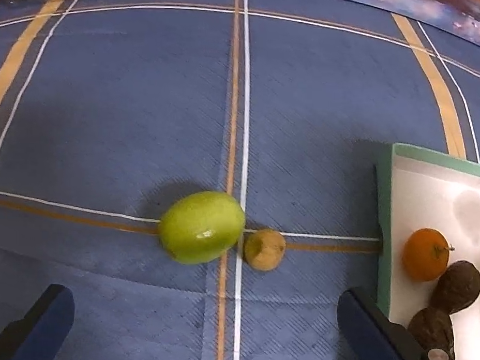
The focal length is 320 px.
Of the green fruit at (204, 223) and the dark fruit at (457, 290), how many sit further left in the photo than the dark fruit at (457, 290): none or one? One
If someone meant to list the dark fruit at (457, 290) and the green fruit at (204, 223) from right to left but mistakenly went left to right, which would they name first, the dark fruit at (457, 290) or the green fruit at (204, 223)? The green fruit
